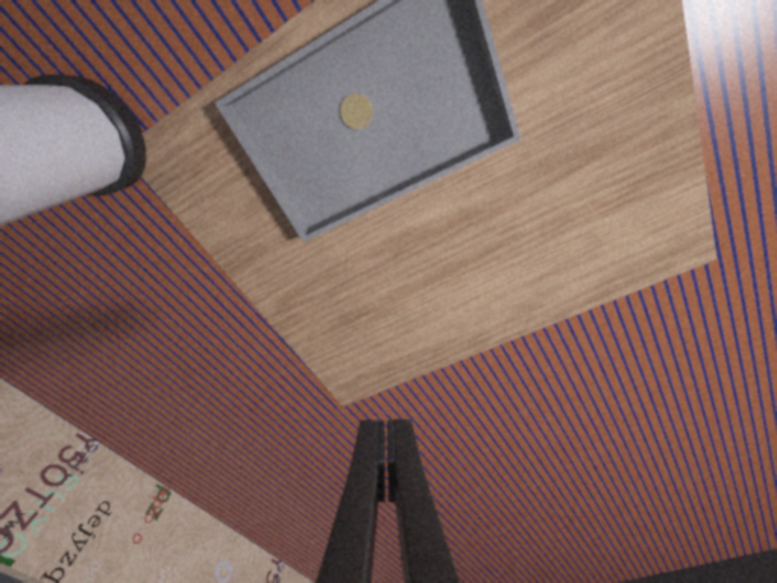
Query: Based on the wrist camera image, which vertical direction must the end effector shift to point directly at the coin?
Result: Up
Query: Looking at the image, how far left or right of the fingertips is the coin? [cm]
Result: 2.1cm to the left
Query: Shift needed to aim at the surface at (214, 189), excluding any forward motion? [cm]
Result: 15.2cm to the left / 7.6cm up
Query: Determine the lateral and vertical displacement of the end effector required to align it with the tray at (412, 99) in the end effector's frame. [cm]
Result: 2.2cm to the right / 14.5cm up
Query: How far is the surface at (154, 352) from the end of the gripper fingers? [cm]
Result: ~39.9cm
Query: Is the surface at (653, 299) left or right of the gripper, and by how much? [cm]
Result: 27.6cm to the right
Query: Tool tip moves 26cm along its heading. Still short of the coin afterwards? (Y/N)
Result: N
